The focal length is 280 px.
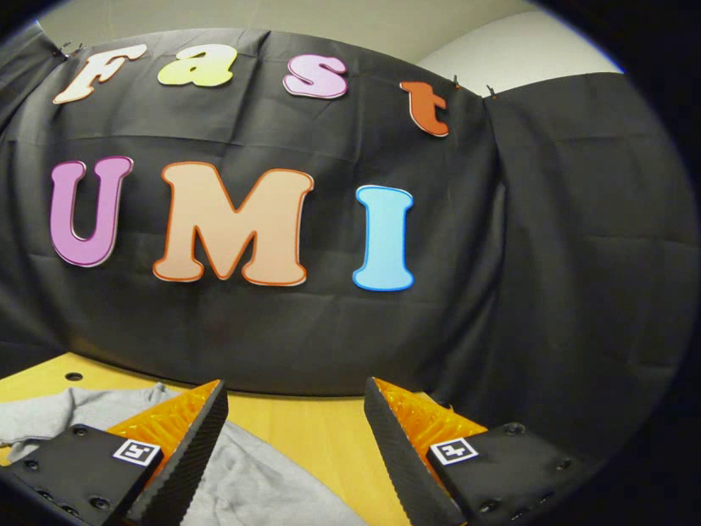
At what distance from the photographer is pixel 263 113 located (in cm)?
62.2

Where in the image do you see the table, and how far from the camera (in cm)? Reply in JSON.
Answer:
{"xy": [307, 431], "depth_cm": 47.5}

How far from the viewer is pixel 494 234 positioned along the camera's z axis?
83.6 centimetres

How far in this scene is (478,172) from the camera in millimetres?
849

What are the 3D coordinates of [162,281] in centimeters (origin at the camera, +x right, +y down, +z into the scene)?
(-43.4, 4.8, 52.1)

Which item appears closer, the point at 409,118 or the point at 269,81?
the point at 269,81

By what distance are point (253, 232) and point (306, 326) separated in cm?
28.4

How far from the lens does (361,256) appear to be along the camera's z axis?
2.261 ft

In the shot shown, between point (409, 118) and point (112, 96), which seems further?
point (409, 118)

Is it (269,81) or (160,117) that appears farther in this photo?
(269,81)

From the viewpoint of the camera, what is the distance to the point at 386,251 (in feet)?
2.335

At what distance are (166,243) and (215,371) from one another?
38.0cm

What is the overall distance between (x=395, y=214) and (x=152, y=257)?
2.099 feet

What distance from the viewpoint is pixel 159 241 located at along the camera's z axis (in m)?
0.516

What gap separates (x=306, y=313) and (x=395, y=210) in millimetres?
391

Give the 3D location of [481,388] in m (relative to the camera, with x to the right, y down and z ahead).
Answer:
(0.494, 0.491, 0.791)

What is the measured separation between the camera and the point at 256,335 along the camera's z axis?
59.5 cm

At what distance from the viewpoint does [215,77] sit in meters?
0.559
